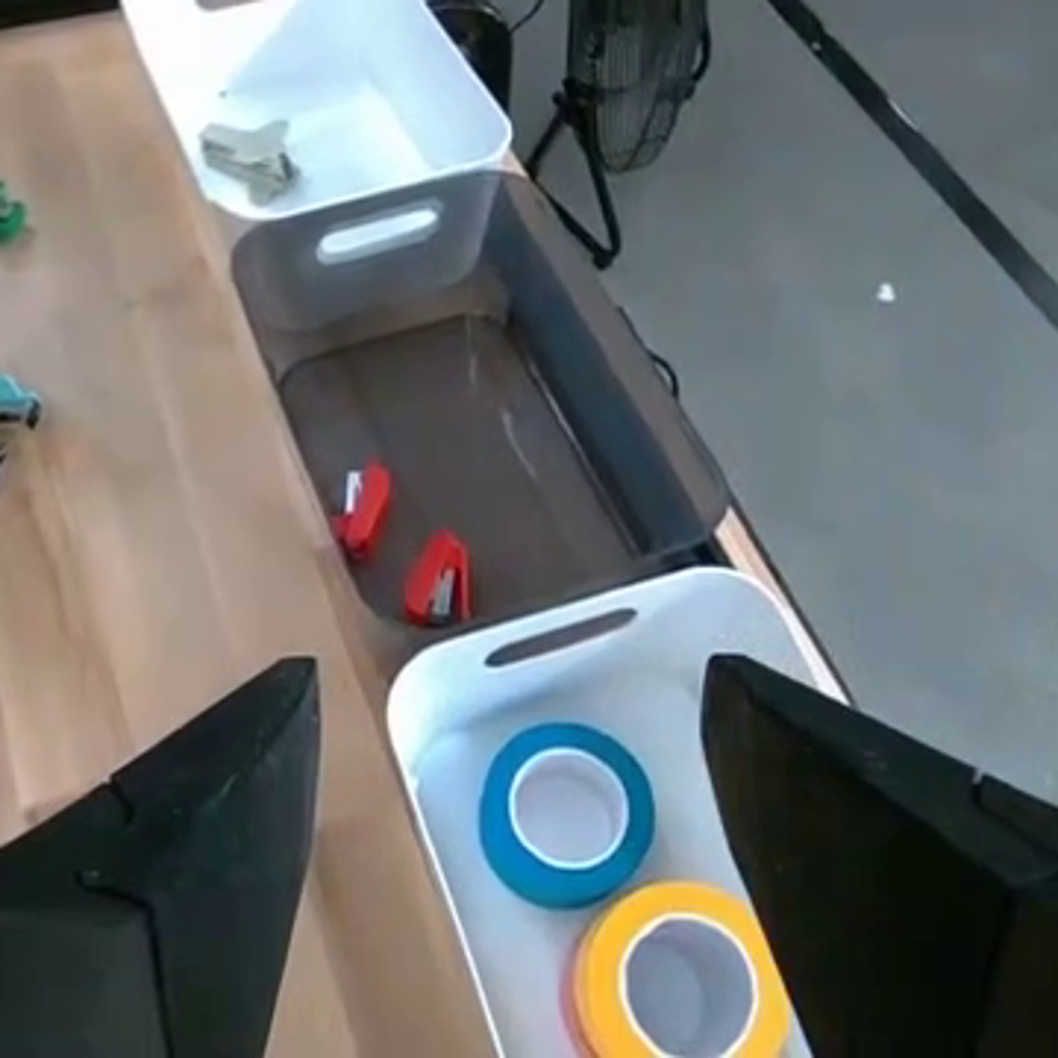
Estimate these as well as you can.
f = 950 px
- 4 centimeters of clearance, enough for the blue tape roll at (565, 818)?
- No
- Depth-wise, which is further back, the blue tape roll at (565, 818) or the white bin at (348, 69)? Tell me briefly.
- The white bin.
